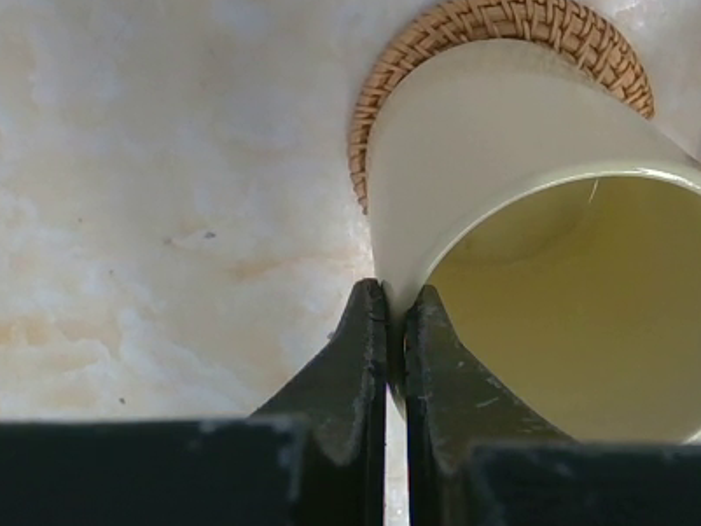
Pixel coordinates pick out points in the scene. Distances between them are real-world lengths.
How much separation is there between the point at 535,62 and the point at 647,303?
0.234ft

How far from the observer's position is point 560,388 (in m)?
0.169

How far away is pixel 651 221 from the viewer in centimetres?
17.4

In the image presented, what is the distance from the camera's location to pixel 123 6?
199 mm

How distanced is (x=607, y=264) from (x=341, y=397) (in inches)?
5.04

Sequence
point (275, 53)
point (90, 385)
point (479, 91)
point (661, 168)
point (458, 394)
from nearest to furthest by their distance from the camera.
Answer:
point (458, 394)
point (661, 168)
point (479, 91)
point (275, 53)
point (90, 385)

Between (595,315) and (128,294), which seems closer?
(595,315)

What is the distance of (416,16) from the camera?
202 mm

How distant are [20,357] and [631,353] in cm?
20.6

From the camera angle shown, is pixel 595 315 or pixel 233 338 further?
pixel 233 338

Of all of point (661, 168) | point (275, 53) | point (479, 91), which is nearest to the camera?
point (661, 168)

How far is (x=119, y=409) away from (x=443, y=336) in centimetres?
18.9

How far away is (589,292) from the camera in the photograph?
0.624 ft

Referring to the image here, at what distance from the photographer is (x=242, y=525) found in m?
0.033

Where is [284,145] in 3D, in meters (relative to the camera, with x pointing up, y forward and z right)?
(0.038, 0.220, -0.021)

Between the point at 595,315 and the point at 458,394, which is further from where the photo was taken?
the point at 595,315

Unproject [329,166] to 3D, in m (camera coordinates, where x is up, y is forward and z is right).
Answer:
(0.032, 0.224, -0.007)

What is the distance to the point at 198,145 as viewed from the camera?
0.219m

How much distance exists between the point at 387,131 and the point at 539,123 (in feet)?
0.200

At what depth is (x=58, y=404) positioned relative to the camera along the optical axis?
263 mm

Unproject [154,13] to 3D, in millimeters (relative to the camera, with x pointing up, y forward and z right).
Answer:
(74, 200, -57)

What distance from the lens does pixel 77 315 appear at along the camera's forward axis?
0.246m
